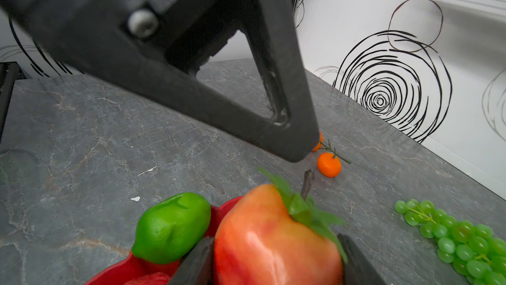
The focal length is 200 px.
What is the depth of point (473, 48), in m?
0.427
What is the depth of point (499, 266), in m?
0.243
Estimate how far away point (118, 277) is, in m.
0.170
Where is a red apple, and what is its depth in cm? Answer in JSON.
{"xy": [273, 252], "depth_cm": 7.2}
